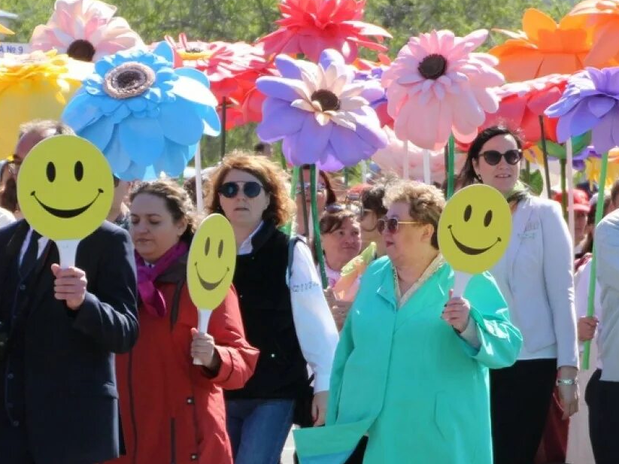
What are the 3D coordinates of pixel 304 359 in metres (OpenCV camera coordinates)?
(-0.02, 0.49, 15.39)

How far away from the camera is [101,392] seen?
11.8 m

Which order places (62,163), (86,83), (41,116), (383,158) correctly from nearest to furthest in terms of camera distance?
(62,163) → (86,83) → (41,116) → (383,158)

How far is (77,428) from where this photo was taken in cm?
1159

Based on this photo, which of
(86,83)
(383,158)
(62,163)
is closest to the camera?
(62,163)

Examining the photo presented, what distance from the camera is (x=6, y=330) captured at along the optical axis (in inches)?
463

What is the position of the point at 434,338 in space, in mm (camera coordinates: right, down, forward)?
(447, 380, 14194)

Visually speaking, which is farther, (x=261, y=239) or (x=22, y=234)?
(x=261, y=239)

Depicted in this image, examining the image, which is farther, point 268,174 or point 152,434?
point 268,174

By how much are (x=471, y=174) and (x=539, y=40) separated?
3.23 meters

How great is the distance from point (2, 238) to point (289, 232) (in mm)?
4495

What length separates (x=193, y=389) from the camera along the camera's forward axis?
515 inches

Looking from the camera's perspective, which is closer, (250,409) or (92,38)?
(250,409)

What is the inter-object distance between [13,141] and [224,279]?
167 inches

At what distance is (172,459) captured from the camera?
42.6 feet

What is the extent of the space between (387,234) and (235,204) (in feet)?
3.11

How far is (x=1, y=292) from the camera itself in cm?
1194

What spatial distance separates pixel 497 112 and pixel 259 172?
11.1 ft

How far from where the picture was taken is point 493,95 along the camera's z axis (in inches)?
697

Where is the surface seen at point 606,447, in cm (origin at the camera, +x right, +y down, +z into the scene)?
(117, 85, 1562)

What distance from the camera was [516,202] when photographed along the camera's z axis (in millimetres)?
16321

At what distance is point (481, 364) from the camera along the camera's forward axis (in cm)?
1426

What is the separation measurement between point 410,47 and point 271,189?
111 inches
